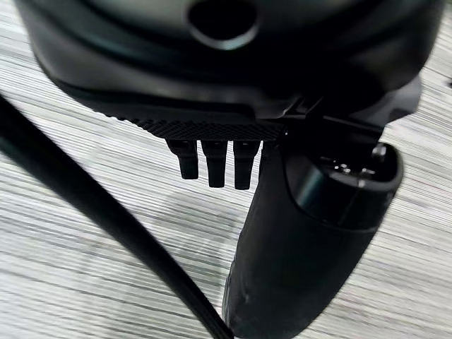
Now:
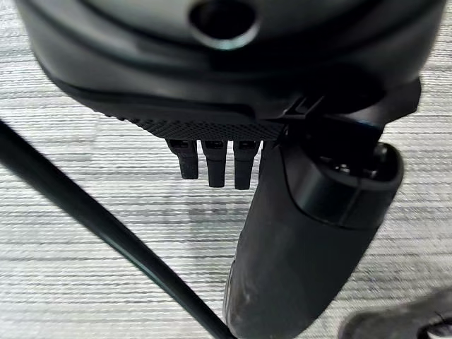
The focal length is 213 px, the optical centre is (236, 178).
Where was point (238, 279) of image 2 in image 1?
on the gripper
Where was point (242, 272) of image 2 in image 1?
on the gripper
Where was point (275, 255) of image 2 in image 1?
on the gripper
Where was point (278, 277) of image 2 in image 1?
on the gripper
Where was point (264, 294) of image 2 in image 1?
on the gripper
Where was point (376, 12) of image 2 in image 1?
on the gripper
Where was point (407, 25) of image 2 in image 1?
on the gripper
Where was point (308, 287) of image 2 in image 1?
on the gripper
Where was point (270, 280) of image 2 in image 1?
on the gripper
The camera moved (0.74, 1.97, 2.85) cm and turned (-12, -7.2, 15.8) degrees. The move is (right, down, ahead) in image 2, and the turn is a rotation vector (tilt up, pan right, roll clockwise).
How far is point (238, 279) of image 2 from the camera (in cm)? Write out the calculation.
Same point in image 1: it moves with the camera, so can't triangulate
Depth by eye ≈ 7.8 cm
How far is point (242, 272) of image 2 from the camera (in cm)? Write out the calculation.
Same point in image 1: it moves with the camera, so can't triangulate
Depth by eye ≈ 7.5 cm
